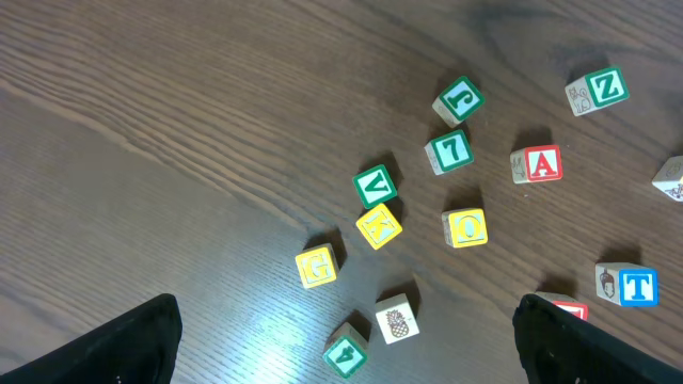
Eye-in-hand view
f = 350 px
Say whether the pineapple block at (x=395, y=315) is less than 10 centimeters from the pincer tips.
no
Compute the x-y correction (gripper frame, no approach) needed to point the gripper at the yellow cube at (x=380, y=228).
right: 3.2 centimeters, down: 8.8 centimeters
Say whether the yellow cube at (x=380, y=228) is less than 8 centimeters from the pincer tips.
no
